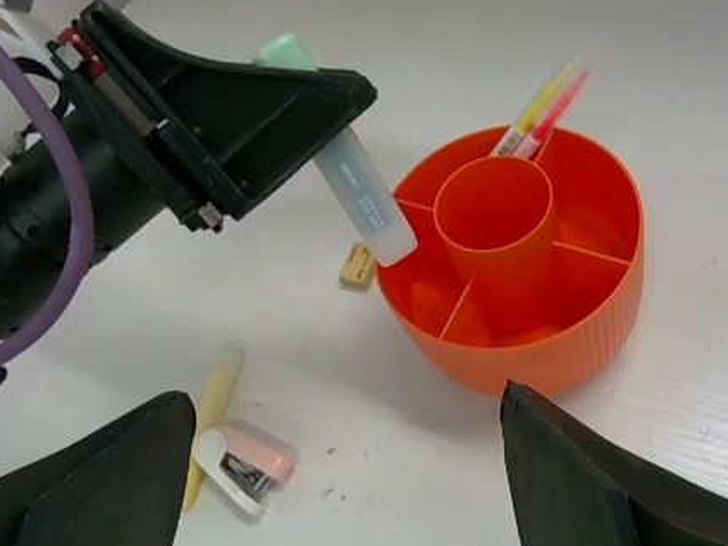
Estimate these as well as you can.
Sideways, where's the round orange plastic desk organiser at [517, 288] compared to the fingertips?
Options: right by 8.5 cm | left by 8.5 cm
right by 8.5 cm
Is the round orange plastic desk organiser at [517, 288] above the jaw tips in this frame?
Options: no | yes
yes
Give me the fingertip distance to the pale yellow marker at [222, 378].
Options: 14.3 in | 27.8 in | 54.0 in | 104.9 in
14.3 in
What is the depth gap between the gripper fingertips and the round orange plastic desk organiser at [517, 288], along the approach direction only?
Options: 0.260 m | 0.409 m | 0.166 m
0.166 m
